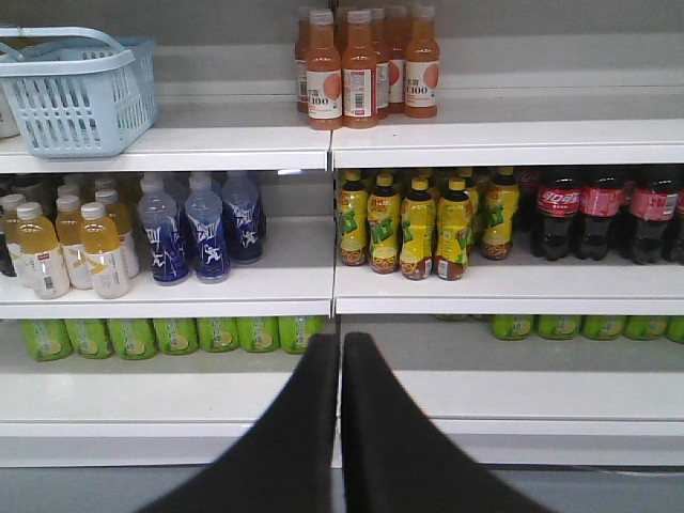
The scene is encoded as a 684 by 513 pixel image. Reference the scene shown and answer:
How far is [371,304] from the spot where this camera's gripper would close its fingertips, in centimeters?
89.7

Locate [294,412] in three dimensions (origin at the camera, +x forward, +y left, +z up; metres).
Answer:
(0.083, 0.007, -0.027)

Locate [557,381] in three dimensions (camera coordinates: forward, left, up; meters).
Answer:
(1.150, -0.472, -0.309)

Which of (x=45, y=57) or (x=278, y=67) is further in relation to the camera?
(x=278, y=67)

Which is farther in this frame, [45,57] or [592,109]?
[592,109]

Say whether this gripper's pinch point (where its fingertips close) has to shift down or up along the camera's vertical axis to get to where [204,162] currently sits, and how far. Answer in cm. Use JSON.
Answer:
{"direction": "up", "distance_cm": 15.6}

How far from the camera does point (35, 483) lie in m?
1.134

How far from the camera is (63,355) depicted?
1.255 metres

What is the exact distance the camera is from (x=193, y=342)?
1259mm

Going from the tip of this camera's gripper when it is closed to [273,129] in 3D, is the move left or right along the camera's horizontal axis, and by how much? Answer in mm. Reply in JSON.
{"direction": "left", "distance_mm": 122}

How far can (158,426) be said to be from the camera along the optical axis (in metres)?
1.078

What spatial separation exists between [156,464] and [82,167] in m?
0.668

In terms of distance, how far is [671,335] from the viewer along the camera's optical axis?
1.240 m

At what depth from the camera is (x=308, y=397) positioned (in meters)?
0.088

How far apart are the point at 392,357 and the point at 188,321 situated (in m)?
0.478

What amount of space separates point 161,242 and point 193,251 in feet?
0.259

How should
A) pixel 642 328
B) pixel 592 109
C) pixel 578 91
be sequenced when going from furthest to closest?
pixel 642 328, pixel 578 91, pixel 592 109

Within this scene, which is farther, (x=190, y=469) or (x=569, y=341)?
(x=569, y=341)

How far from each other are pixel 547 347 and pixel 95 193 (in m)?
1.037

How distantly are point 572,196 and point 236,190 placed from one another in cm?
66.3

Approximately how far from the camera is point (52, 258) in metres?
1.001

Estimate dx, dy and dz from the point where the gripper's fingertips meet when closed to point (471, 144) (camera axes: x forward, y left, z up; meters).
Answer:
(0.751, -0.218, 0.185)

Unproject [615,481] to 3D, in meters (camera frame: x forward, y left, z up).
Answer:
(1.113, -0.579, -0.510)

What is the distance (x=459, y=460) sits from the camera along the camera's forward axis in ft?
0.232

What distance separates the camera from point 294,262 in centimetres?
113.9

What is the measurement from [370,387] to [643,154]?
915 mm

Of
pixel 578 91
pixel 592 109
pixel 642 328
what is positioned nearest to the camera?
pixel 592 109
